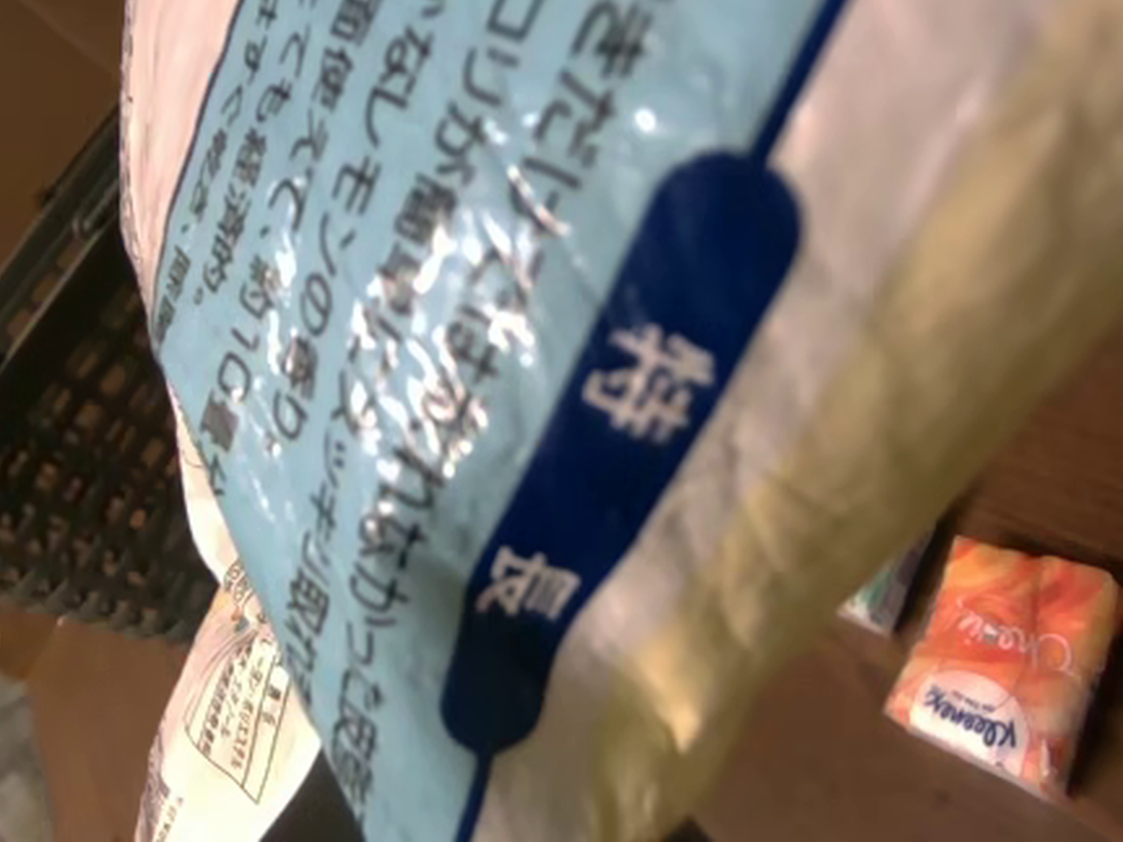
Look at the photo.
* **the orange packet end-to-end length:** 7.3 cm
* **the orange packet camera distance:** 27.4 cm
